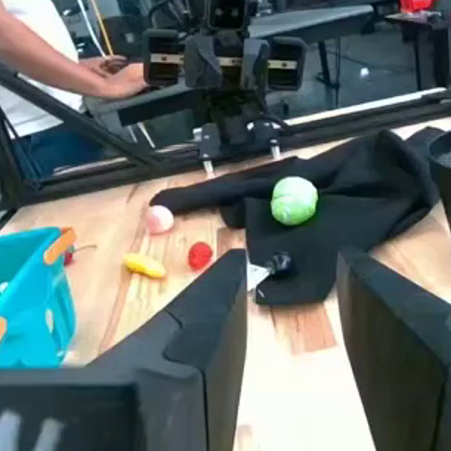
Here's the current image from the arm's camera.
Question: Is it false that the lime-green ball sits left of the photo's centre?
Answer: yes

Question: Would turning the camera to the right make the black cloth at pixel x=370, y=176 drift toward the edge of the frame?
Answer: no

